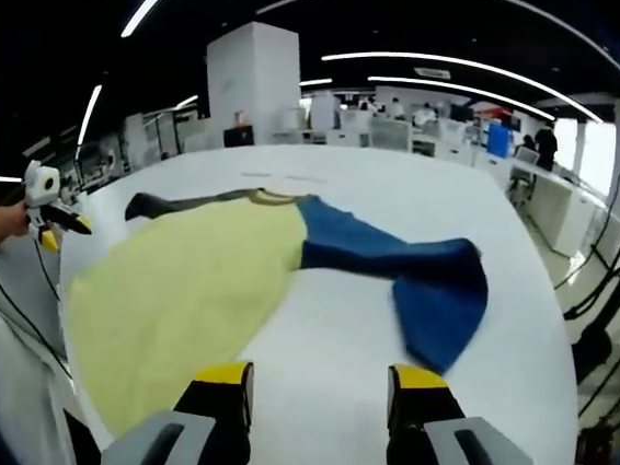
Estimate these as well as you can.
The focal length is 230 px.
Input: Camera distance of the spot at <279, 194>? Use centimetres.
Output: approximately 44.8 cm
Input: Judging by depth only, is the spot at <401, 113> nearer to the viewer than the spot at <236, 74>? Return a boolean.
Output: false
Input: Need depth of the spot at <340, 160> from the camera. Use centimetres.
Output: approximately 73.2 cm
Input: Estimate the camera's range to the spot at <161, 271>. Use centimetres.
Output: approximately 21.6 cm
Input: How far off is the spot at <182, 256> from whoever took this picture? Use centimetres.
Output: approximately 23.8 cm
